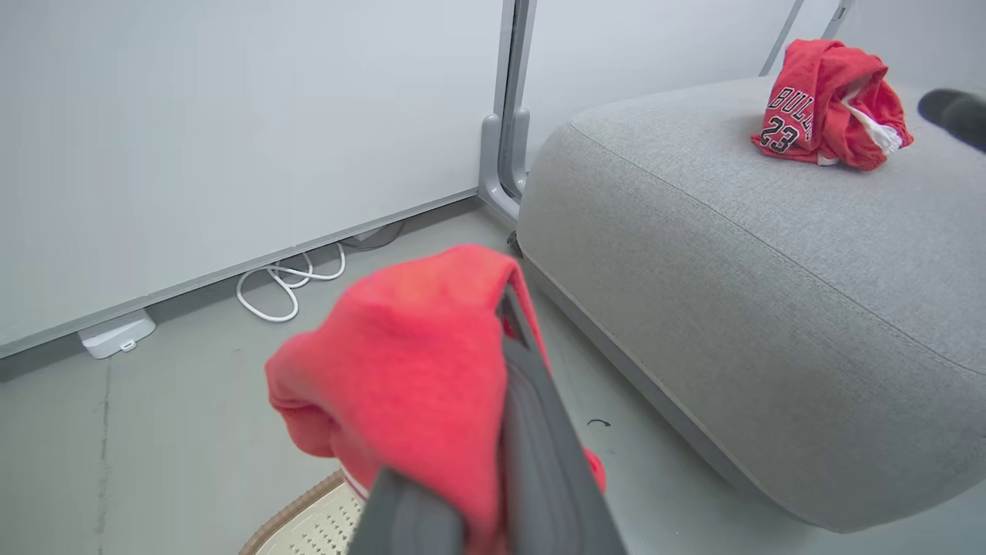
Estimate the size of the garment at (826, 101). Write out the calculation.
Actual span ~ 13.1 cm
Edges: (771, 92), (902, 115)
Span in pixels = sqrt((902 - 771)**2 + (115 - 92)**2) = 133 px
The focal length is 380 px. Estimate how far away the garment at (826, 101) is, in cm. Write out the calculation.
Depth = focal length * actual span / span in pixels = 380 * 13.1 / 133 = 37.4 cm
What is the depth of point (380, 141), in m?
0.63
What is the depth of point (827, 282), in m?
0.30
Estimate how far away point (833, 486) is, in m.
0.31
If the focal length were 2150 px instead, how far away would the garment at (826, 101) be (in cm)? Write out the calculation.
Depth = focal length * actual span / span in pixels = 2150 * 13.1 / 133 = 211.8 cm
